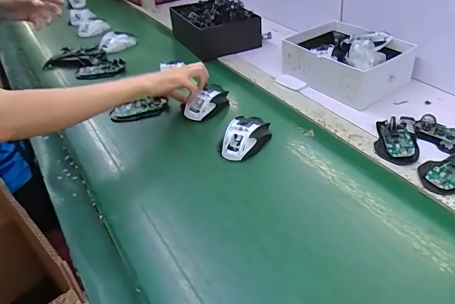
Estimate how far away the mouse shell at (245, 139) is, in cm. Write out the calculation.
Opposite edges: (222, 139), (270, 138)
True size ~ 8.7 cm
Size in pixels = sqrt((270 - 222)**2 + (139 - 138)**2) = 48 px
Focal length ~ 370 px
Distance = focal length * true size / size in pixels = 370 * 8.7 / 48 = 67.1 cm
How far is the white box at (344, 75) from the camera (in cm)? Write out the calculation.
Opposite edges: (281, 42), (409, 81)
True size ~ 30.7 cm
Size in pixels = sqrt((409 - 281)**2 + (81 - 42)**2) = 134 px
Distance = focal length * true size / size in pixels = 370 * 30.7 / 134 = 84.8 cm
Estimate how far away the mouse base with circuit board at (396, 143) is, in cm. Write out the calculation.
Opposite edges: (394, 116), (395, 164)
True size ~ 8.4 cm
Size in pixels = sqrt((395 - 394)**2 + (164 - 116)**2) = 48 px
Distance = focal length * true size / size in pixels = 370 * 8.4 / 48 = 64.8 cm
